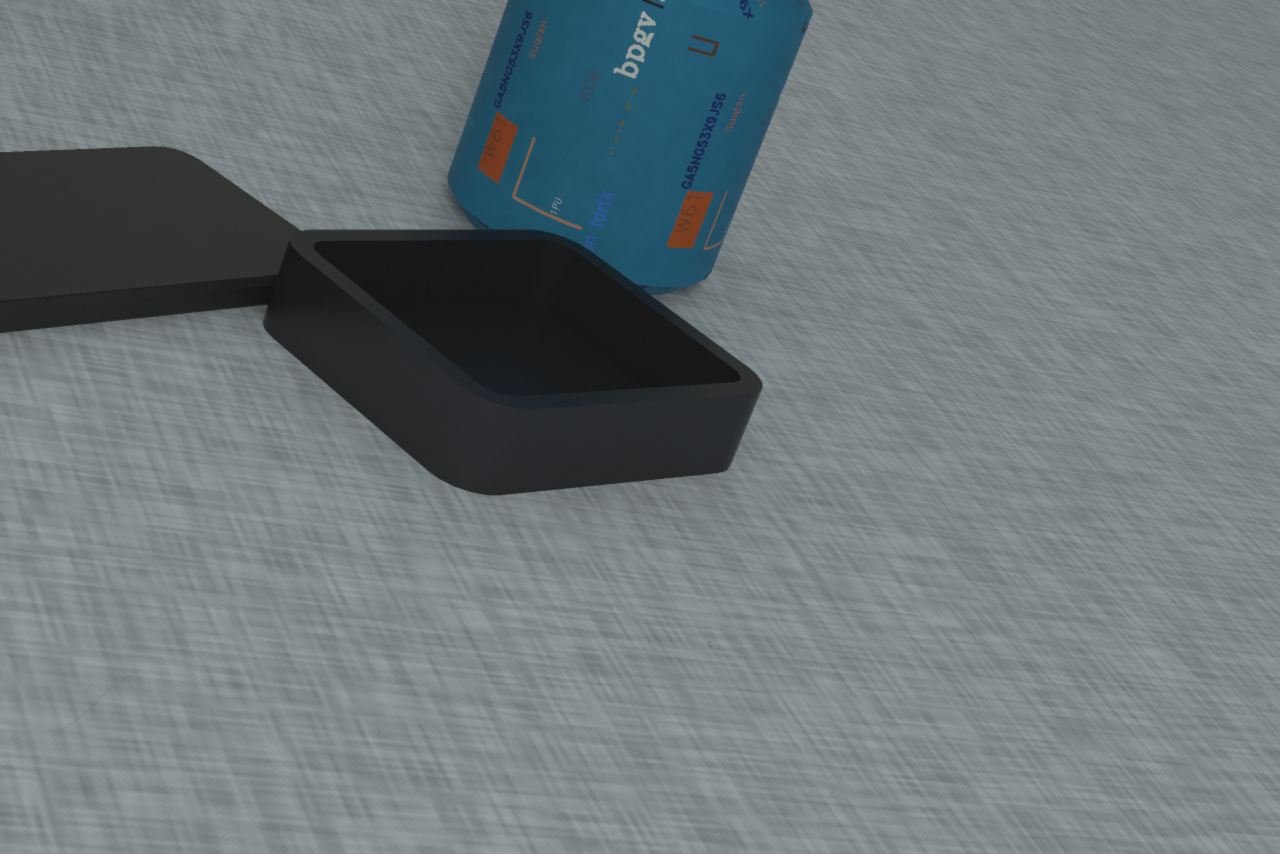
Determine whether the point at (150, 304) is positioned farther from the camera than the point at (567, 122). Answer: no
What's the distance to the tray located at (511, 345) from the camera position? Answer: 0.693 metres
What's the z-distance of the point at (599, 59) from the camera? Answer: 0.729 metres
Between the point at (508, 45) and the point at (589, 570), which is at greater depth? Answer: the point at (508, 45)
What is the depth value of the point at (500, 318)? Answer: 0.707 metres
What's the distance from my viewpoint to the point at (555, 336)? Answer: 0.709 metres
